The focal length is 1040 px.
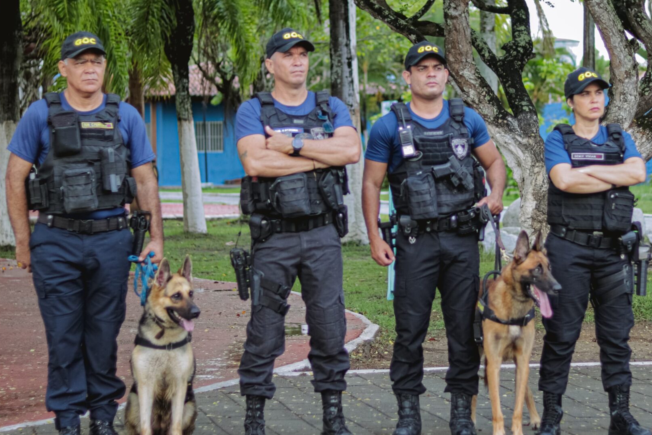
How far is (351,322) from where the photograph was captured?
1009cm

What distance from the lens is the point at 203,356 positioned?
28.4 feet

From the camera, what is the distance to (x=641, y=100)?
32.4 ft

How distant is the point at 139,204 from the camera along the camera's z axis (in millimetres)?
5724

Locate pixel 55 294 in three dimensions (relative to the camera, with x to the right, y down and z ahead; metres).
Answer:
(-1.40, 0.40, 5.52)

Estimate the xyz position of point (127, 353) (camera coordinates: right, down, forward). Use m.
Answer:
(-1.64, 1.13, 8.82)

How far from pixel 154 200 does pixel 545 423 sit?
8.10 ft

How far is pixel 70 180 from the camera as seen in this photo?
542 cm

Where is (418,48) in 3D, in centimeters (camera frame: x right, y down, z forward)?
(51, -93, 568)

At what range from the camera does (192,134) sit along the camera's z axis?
2125cm

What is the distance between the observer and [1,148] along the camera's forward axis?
1807 cm

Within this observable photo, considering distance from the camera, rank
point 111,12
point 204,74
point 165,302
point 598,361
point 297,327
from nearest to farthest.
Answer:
point 165,302
point 598,361
point 297,327
point 111,12
point 204,74

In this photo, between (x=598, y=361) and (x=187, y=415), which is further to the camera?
(x=598, y=361)

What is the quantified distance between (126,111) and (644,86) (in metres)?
6.06

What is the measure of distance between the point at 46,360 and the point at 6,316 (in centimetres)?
271

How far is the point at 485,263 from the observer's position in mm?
14857

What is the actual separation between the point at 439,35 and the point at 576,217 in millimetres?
5019

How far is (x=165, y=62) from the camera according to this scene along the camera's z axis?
2105 centimetres

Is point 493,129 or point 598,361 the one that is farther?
point 493,129

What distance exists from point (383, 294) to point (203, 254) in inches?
225

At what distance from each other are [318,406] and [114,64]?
1231 cm

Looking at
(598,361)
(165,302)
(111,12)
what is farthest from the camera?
(111,12)
